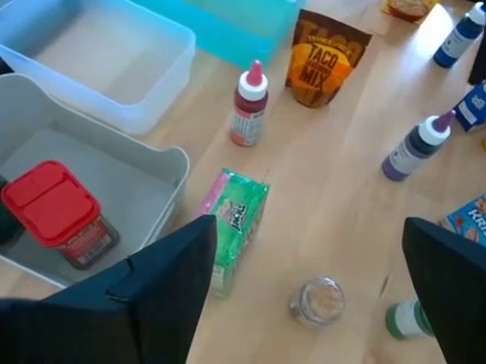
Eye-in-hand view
the red-lidded jar near (x=59, y=210) overall length	96mm.
